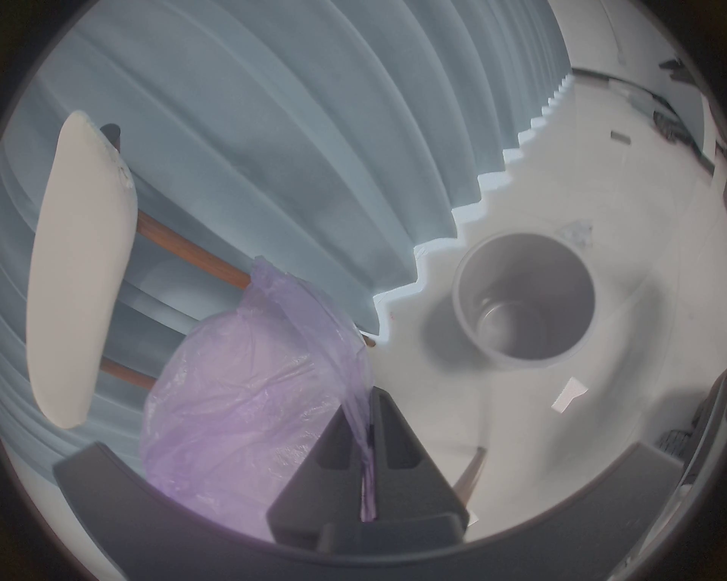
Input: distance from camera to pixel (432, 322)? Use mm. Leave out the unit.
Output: 543
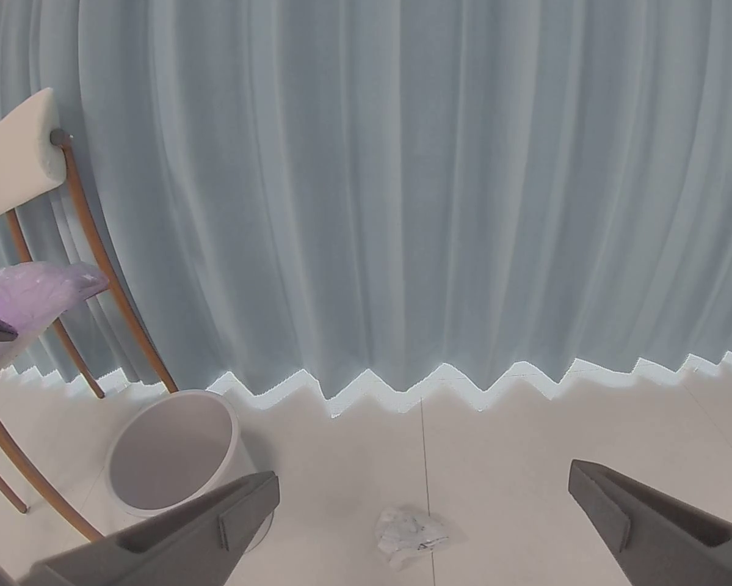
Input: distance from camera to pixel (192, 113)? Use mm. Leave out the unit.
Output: 496
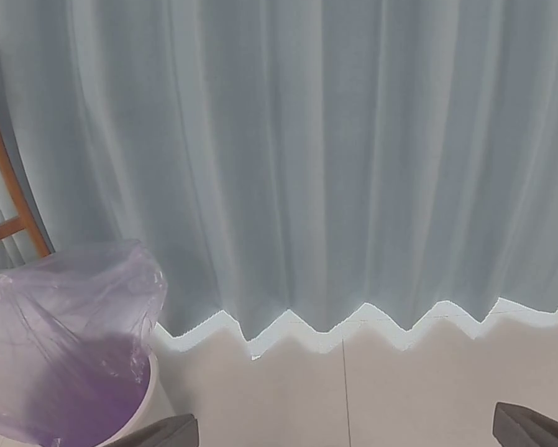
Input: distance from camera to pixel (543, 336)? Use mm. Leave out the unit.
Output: 575
